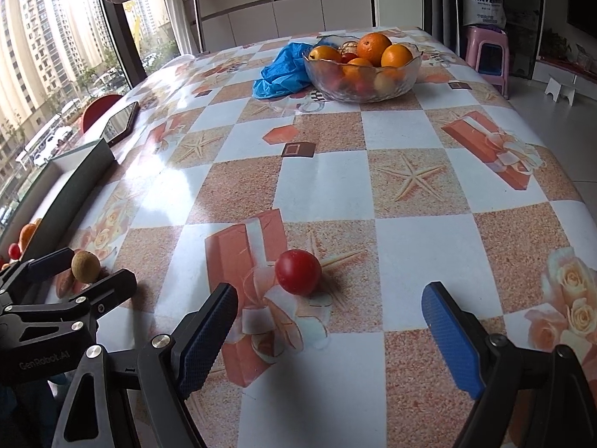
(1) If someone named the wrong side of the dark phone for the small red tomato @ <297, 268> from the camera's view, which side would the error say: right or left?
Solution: Left
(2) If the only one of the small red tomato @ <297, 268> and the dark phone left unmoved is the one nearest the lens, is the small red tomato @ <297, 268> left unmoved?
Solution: Yes
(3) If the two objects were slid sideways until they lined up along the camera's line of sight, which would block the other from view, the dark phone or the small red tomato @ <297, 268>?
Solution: The small red tomato
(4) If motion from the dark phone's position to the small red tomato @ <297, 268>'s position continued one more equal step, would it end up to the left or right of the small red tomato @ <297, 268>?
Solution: Right
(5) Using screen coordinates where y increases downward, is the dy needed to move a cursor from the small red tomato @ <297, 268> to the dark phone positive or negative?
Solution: Negative
